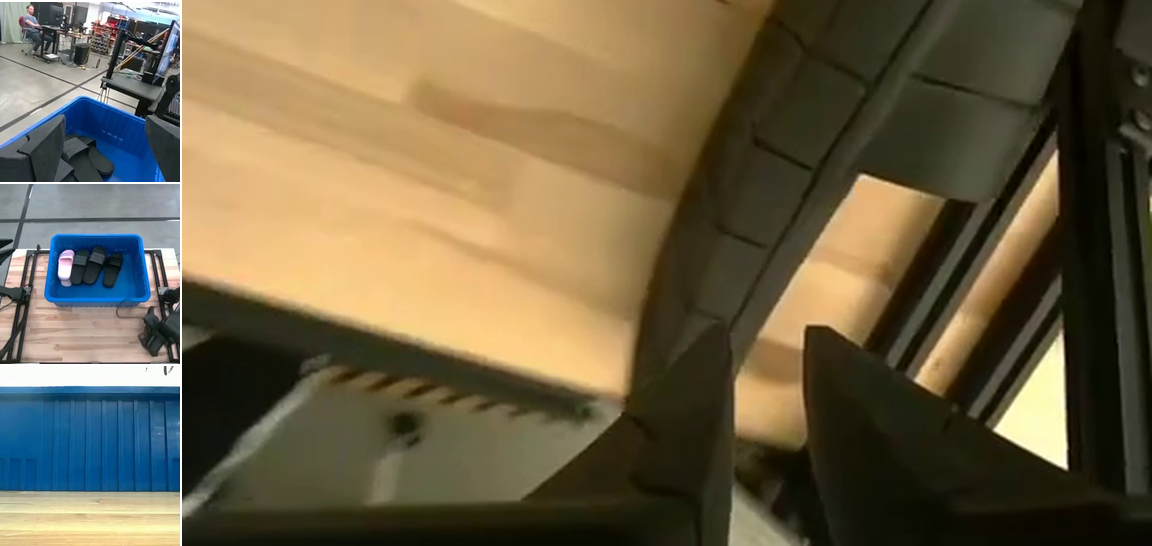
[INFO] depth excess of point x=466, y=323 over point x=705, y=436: 24.7 centimetres
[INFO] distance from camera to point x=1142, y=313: 21.2 centimetres
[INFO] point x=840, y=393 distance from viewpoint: 8.7 centimetres
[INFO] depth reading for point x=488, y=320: 31.7 centimetres
